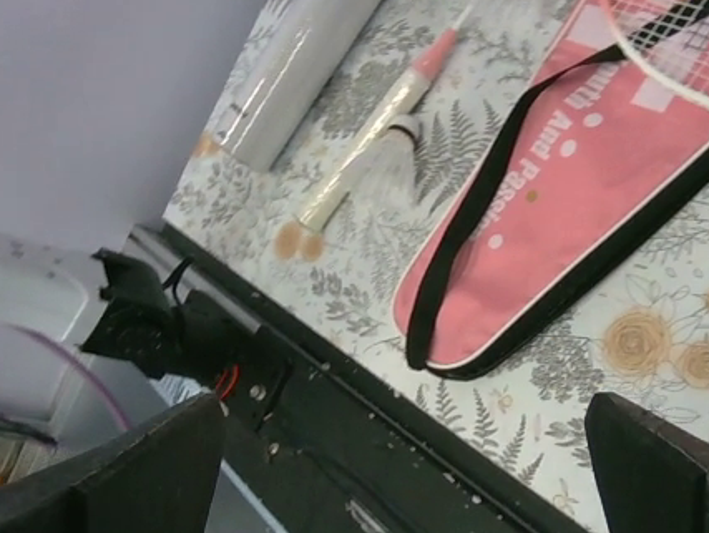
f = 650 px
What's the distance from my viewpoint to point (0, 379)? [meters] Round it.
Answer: 0.84 m
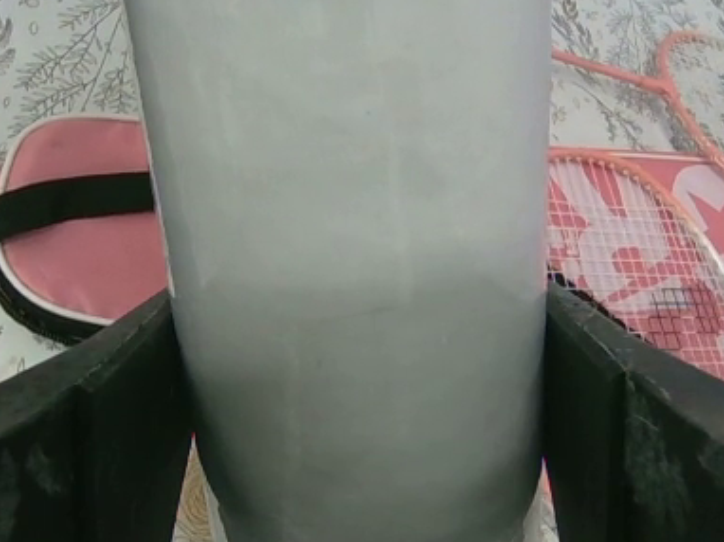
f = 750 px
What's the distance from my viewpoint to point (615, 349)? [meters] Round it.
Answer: 0.10 m
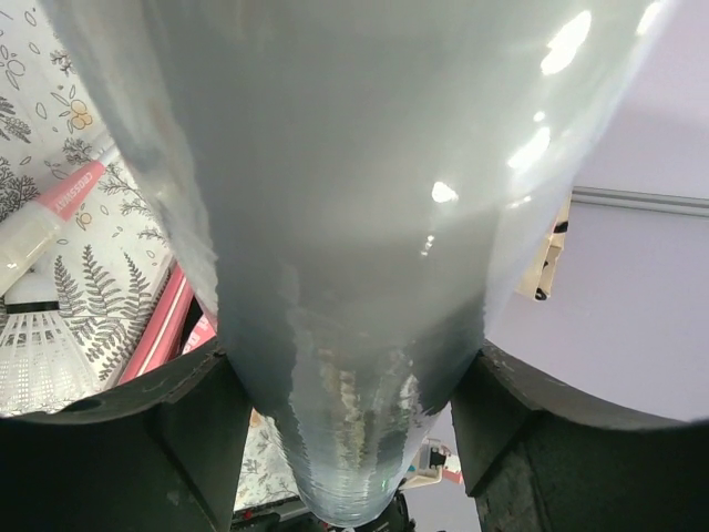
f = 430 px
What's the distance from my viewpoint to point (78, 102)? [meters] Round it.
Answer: 0.27 m
